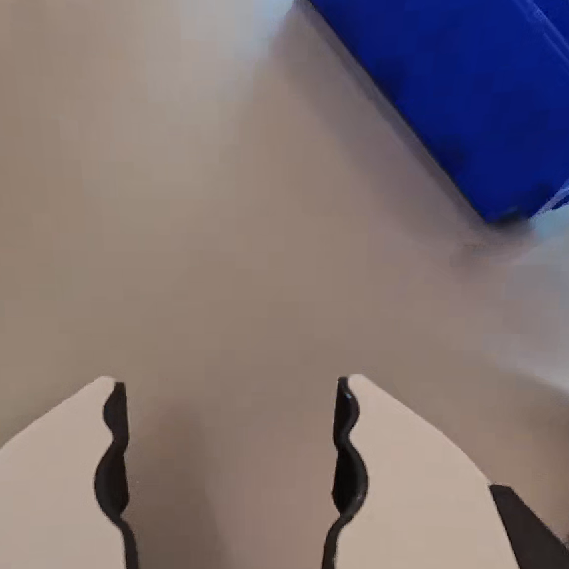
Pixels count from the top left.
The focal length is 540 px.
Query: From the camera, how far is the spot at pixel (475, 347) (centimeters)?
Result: Looks like 35.7 centimeters.
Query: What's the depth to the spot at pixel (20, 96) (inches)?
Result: The spot at pixel (20, 96) sits about 10.6 inches away.
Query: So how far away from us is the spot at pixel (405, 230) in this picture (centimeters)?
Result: I'd say 39.7 centimeters.
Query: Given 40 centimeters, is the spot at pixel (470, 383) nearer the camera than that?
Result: yes
